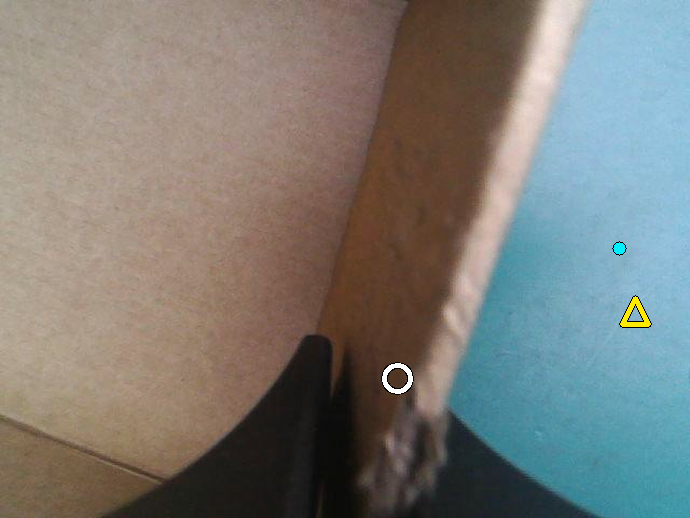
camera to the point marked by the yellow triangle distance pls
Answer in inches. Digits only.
6.0
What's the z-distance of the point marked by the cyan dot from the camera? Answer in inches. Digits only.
5.9
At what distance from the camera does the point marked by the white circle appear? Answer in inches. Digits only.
3.2
